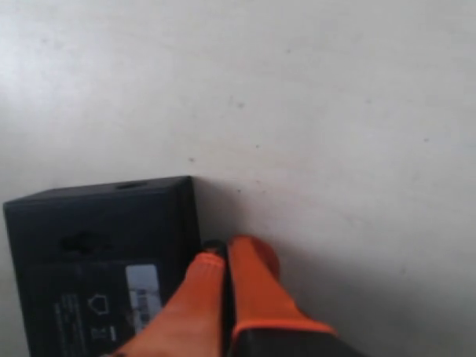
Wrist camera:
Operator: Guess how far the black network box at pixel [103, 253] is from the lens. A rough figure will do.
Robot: around 12 cm
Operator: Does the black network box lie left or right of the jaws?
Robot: left
